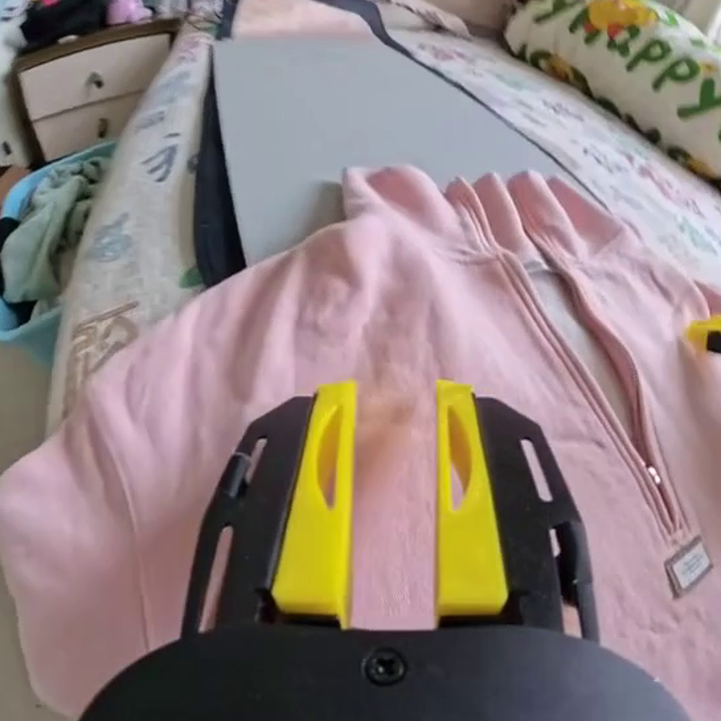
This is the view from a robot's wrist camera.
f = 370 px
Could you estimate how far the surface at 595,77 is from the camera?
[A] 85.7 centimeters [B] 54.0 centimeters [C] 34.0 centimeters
A
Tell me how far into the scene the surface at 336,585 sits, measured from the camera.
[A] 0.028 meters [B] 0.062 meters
B
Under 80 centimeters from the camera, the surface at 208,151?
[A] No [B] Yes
B
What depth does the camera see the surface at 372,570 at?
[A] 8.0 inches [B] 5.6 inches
B
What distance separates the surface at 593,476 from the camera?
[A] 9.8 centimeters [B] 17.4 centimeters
B
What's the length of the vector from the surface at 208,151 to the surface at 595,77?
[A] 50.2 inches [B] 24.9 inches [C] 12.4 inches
A
